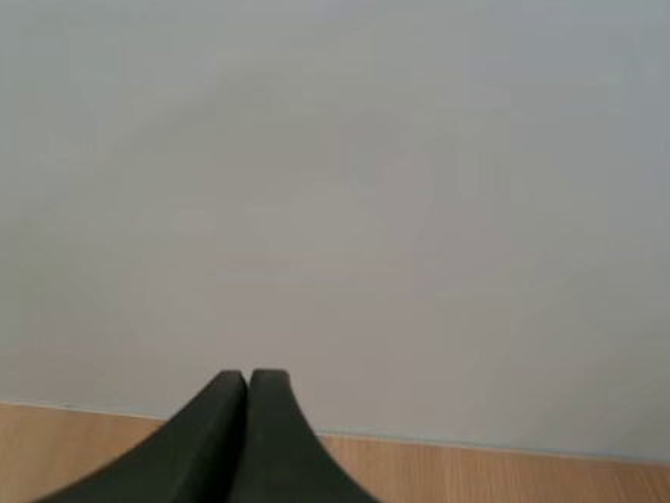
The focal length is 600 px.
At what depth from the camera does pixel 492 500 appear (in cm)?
44.0

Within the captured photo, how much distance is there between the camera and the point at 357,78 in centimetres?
28.3

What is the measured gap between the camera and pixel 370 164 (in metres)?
0.312

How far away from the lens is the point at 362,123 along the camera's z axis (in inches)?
11.71

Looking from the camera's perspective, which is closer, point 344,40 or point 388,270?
point 344,40

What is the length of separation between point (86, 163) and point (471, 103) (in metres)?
0.205

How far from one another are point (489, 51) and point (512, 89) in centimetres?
2.3

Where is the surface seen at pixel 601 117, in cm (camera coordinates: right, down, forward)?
(13.0, -6.6, 29.1)

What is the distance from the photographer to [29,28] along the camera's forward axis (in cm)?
27.2

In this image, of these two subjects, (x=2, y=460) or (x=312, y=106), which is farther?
(x=2, y=460)

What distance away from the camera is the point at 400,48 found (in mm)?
273

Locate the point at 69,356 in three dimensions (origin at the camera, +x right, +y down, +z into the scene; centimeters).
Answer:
(-18.8, 7.4, 41.6)

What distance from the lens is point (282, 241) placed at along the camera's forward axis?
0.345 metres

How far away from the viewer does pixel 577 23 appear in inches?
10.39

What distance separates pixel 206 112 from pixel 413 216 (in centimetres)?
12.5

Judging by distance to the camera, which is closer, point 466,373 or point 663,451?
point 466,373

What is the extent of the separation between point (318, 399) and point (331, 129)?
21.5cm

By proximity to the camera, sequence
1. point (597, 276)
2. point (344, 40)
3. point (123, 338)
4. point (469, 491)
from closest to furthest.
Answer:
point (344, 40) → point (597, 276) → point (123, 338) → point (469, 491)

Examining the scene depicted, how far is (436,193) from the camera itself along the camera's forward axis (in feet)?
1.056

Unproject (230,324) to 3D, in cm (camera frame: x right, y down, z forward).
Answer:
(-6.9, 4.8, 39.0)

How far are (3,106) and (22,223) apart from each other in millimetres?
76

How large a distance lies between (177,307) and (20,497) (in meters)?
0.179

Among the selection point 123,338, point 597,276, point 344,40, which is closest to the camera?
point 344,40
